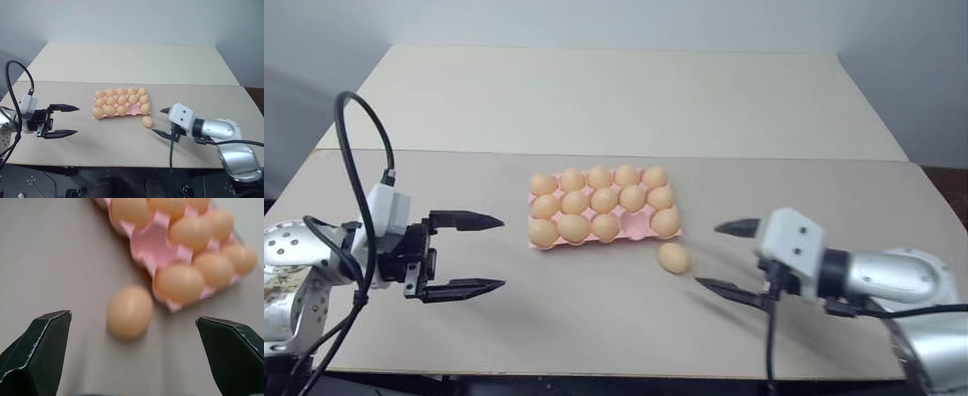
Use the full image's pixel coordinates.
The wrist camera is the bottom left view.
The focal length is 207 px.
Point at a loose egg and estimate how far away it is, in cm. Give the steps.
Location: (129, 313)
Opposite edges: (109, 302), (149, 323)
Apparent span = √((149 - 109)² + (323 - 302)²) = 45 px
Physical span ≈ 4.0 cm
Distance from the camera = focal length · physical span / apparent span = 207 · 4.0 / 45 = 18.4 cm
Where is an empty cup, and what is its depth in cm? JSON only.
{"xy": [152, 240], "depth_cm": 22.8}
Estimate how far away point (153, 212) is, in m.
0.23
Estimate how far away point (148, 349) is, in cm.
18.9
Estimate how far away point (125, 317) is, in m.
0.17
